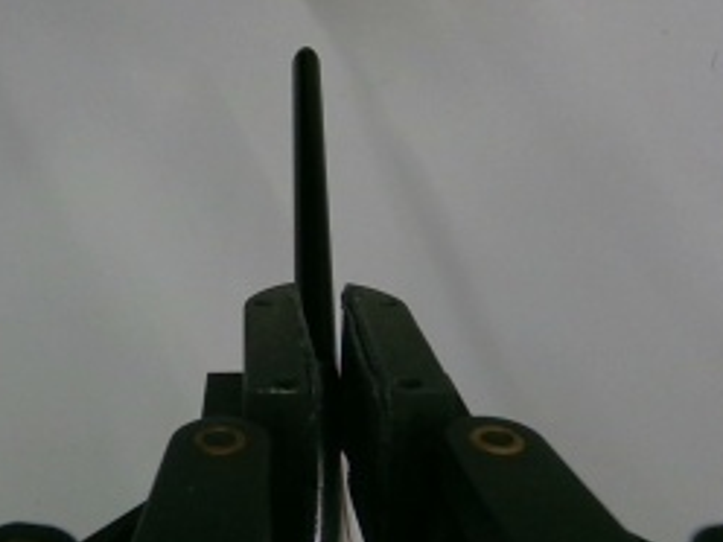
[request] How far does the camera sit from the pen at <313, 199>?
[reply] 117 mm
[request] How far does the camera sit from the spot at <161, 266>?
[reply] 208 mm
[request] How far does the camera sit from the spot at <567, 298>?
[reply] 237 mm
[request] How far does the camera sit from the spot at <368, 380>?
[reply] 82 mm
